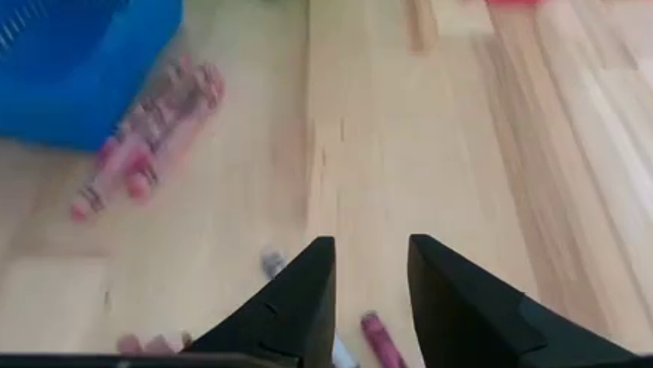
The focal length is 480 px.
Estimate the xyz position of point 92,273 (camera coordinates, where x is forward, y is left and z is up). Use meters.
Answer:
(0.222, 0.106, -0.040)

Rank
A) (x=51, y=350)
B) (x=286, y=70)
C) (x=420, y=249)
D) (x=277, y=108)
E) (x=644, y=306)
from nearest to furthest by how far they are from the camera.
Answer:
1. (x=420, y=249)
2. (x=51, y=350)
3. (x=644, y=306)
4. (x=277, y=108)
5. (x=286, y=70)

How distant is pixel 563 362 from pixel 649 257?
229mm

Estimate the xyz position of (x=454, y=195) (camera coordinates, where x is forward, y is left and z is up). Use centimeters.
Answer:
(25.6, -6.8, -0.6)

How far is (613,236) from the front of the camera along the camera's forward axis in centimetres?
24.6

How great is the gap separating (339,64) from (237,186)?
4.48 inches

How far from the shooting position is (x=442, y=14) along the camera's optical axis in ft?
1.16

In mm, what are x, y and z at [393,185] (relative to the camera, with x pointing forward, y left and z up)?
(258, -36, -1)

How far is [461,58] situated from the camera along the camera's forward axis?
0.32 metres

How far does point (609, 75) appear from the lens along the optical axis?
321 mm

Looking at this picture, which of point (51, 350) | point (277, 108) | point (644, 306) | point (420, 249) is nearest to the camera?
point (420, 249)

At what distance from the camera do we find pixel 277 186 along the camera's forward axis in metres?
0.26

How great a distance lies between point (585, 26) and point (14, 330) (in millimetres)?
401

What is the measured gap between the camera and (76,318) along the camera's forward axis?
20.9 centimetres

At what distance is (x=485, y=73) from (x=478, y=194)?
100mm

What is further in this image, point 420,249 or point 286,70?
point 286,70

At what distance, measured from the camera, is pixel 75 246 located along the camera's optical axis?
22.9cm

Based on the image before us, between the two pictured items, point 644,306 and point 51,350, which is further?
point 644,306

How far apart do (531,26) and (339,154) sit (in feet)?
0.63

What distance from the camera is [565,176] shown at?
0.27 metres

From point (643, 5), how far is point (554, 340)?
1.368ft

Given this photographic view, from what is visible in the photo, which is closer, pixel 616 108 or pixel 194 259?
pixel 194 259

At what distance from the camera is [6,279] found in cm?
21.8
